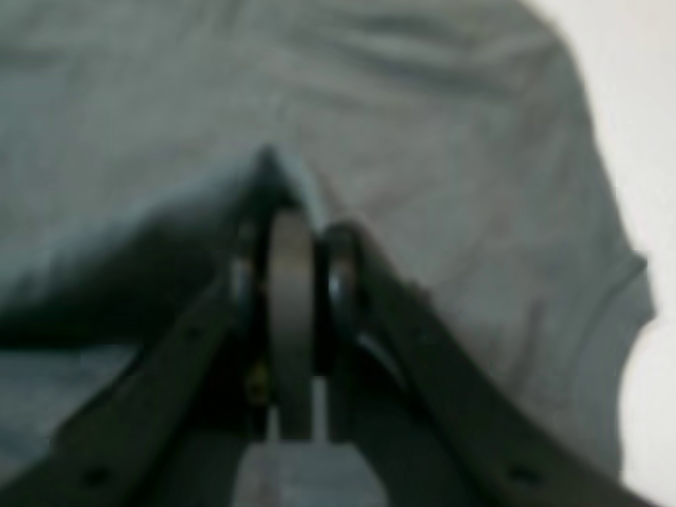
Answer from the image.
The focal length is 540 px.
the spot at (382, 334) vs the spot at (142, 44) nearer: The spot at (382, 334)
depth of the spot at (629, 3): 0.307 m
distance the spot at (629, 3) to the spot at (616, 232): 0.149 m
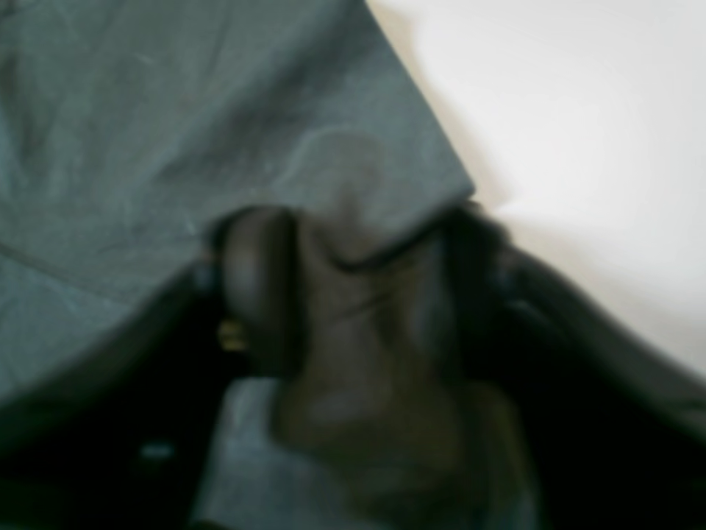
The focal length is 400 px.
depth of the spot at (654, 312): 0.102 m
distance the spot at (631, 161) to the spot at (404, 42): 0.069 m
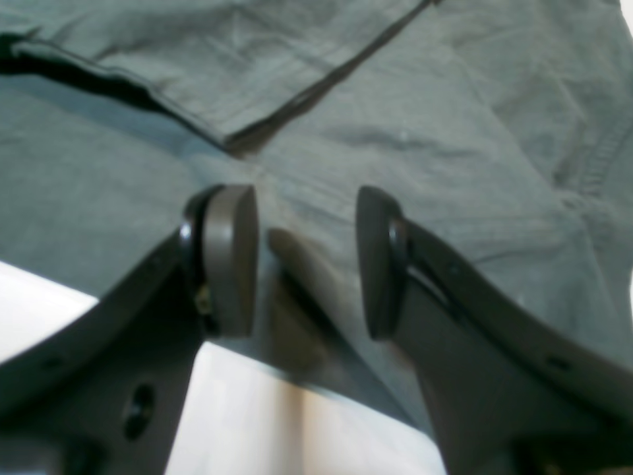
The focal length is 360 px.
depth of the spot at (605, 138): 0.182 m
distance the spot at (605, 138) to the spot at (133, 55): 0.219 m
